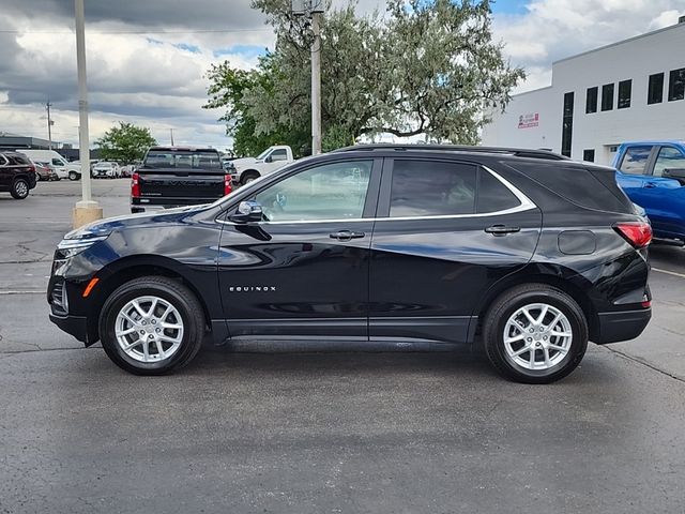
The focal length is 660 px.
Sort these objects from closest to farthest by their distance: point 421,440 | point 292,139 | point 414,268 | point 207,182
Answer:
point 421,440, point 414,268, point 207,182, point 292,139

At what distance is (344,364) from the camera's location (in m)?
5.79

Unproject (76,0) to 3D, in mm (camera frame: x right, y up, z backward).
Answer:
(-5471, 5273, -13516)

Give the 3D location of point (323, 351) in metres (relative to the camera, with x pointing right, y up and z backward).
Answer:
(-0.18, -0.89, -6.17)

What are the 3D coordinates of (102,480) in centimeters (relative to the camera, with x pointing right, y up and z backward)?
(-131, -121, -357)

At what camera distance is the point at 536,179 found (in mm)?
5371

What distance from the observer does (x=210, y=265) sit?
5164mm

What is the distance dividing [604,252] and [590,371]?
1.12 meters

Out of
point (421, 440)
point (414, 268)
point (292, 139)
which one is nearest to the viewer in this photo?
point (421, 440)

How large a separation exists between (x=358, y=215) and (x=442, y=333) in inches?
45.6

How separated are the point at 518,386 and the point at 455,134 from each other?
83.1 feet

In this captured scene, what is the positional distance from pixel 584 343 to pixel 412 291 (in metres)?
1.42

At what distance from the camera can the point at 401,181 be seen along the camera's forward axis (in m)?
5.32

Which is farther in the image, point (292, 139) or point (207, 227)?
point (292, 139)

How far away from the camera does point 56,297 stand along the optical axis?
5367mm

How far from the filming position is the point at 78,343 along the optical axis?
20.5 ft

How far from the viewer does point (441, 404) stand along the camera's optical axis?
4.82 m

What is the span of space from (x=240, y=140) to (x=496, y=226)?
4241 cm

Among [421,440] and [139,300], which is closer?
[421,440]

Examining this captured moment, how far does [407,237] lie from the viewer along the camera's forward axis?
5168mm

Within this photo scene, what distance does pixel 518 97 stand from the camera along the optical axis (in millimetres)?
56625

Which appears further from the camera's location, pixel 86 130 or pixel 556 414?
pixel 86 130

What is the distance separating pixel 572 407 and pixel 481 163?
2.03 m
